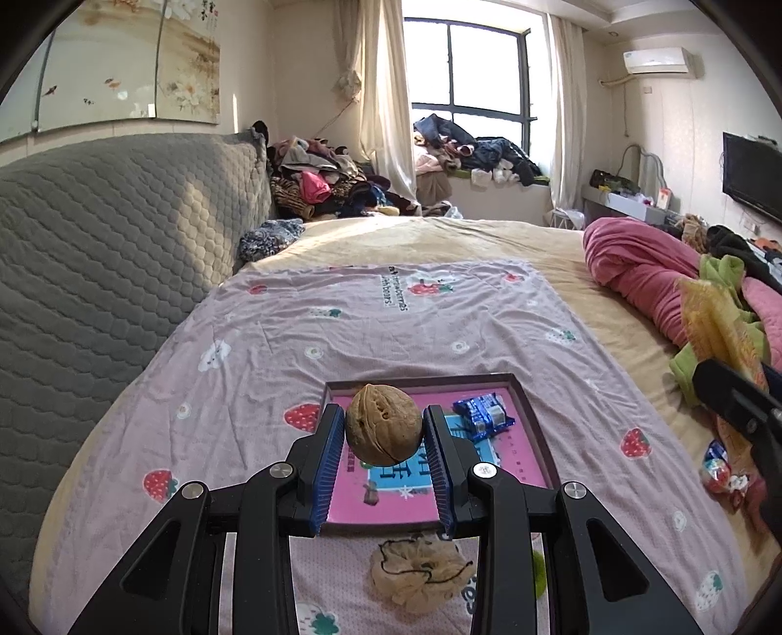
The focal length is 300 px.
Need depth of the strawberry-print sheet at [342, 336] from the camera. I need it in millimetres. Its depth is about 596mm.
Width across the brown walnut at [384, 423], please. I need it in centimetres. Looks like 3.0cm.
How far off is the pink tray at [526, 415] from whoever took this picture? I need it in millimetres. It's about 409mm away.
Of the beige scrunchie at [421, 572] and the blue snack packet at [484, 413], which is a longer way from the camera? The more distant is the blue snack packet.
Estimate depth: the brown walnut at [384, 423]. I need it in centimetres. I'd estimate 11.0cm.
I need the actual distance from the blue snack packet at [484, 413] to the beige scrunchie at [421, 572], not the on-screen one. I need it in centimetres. approx 24.6cm
